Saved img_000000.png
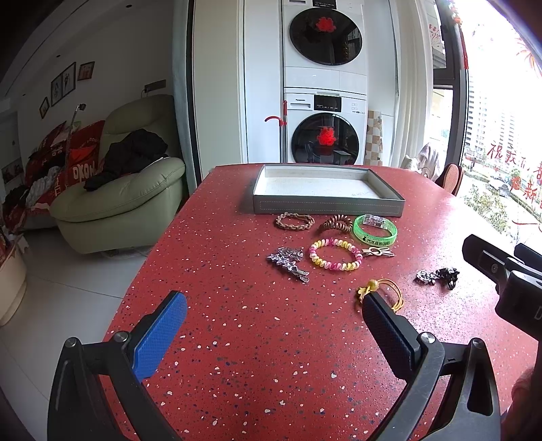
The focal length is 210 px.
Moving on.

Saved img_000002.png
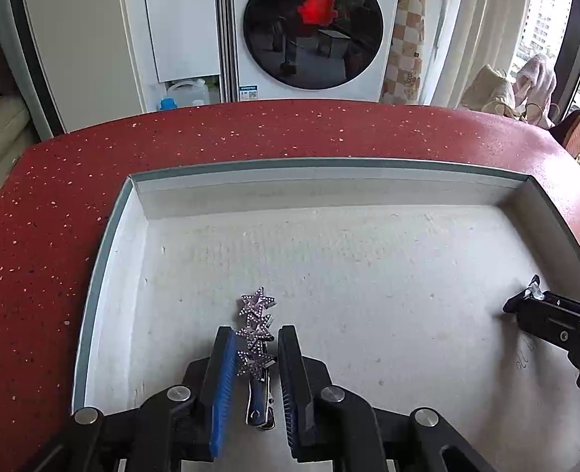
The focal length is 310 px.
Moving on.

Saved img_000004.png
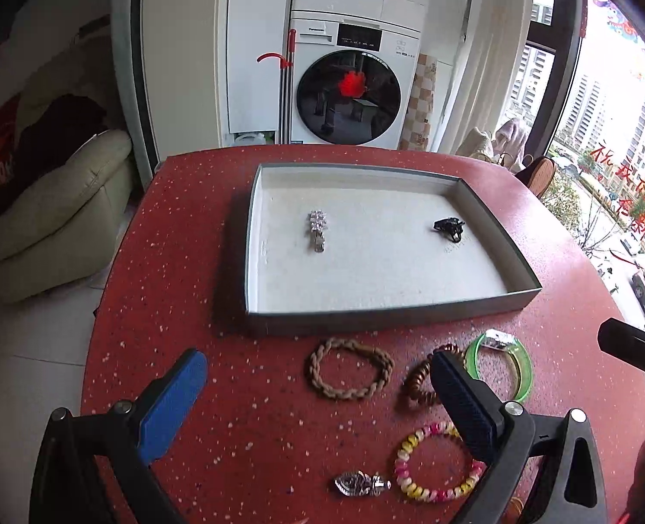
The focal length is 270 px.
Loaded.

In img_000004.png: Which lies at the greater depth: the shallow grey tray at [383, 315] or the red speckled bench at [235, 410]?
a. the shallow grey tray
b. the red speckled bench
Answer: a
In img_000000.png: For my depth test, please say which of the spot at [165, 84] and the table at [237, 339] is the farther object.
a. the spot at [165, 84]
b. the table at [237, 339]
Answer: a
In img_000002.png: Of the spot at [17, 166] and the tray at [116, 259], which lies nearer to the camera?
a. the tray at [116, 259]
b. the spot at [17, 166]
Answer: a
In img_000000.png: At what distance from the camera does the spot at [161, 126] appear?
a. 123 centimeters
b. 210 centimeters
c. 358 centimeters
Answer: a
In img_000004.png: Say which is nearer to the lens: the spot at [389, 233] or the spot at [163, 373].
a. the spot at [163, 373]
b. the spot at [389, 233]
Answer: a
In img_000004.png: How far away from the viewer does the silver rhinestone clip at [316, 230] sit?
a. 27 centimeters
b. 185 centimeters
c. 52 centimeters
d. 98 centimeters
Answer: a
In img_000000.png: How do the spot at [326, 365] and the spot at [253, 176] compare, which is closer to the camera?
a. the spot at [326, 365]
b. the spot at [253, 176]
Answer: a
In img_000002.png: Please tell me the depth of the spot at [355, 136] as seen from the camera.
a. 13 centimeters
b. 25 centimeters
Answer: b
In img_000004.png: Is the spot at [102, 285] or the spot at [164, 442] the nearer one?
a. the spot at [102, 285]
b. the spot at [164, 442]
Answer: b
